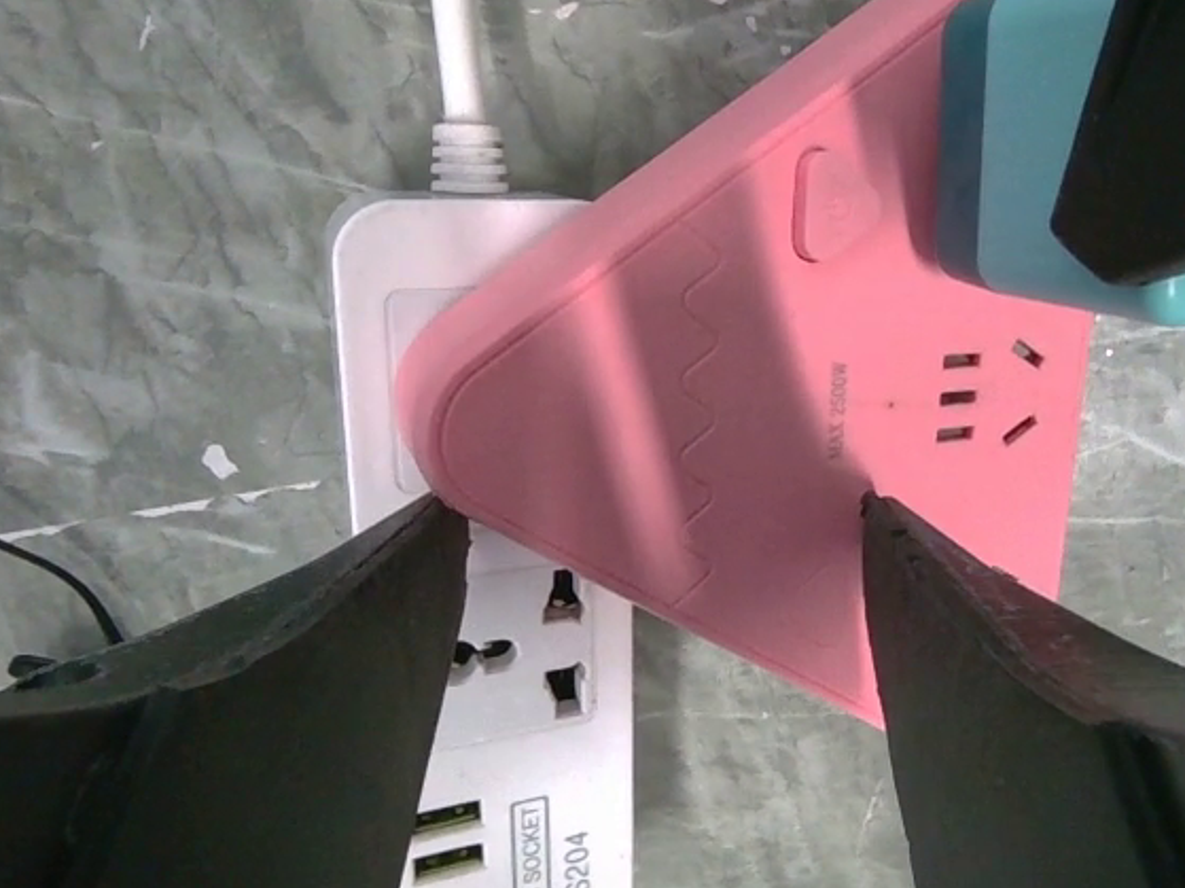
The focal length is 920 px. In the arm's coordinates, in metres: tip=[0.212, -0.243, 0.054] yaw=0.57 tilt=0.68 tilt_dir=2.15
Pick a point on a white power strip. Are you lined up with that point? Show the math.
White power strip: at (526, 814)
Going straight down, the gripper lands at: (664, 509)
Error right in the image ≈ -0.027 m
Error up in the image ≈ -0.064 m
Image right, in the arm's axes = (cos(yaw), sin(yaw)) = (cos(0.57), sin(0.57)) = (0.842, 0.540)
Image up, in the arm's axes = (-sin(yaw), cos(yaw)) = (-0.540, 0.842)
Move = error right * image right + error up * image up = -0.027 * (0.842, 0.540) + (-0.064) * (-0.540, 0.842) = (0.012, -0.068) m
Goal = tip + move = (0.212, -0.243) + (0.012, -0.068) = (0.224, -0.311) m
Distance to move = sqrt(0.012^2 + (-0.068)^2) = 0.069 m
Lined up (within 0.02 m)? 0.069 >= 0.02, so no
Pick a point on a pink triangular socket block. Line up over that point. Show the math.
Pink triangular socket block: at (719, 363)
Going straight down, the gripper lands at: (664, 509)
Error right in the image ≈ 0.009 m
Error up in the image ≈ 0.027 m
Image right, in the arm's axes = (cos(yaw), sin(yaw)) = (cos(0.57), sin(0.57)) = (0.842, 0.540)
Image up, in the arm's axes = (-sin(yaw), cos(yaw)) = (-0.540, 0.842)
Move = error right * image right + error up * image up = 0.009 * (0.842, 0.540) + 0.027 * (-0.540, 0.842) = (-0.007, 0.028) m
Goal = tip + move = (0.212, -0.243) + (-0.007, 0.028) = (0.205, -0.215) m
Distance to move = sqrt((-0.007)^2 + 0.028^2) = 0.029 m
Already lined up (within 0.02 m)? 0.029 >= 0.02, so no
